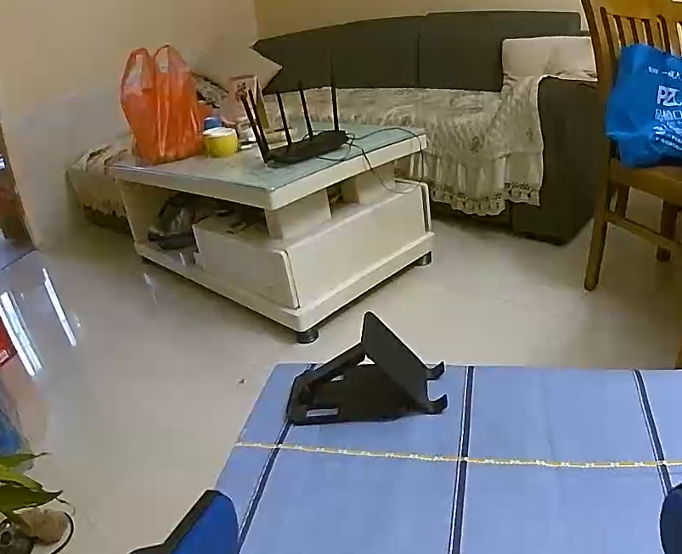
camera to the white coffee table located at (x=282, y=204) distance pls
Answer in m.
Approximately 1.26 metres.

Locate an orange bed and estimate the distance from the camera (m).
Not found.

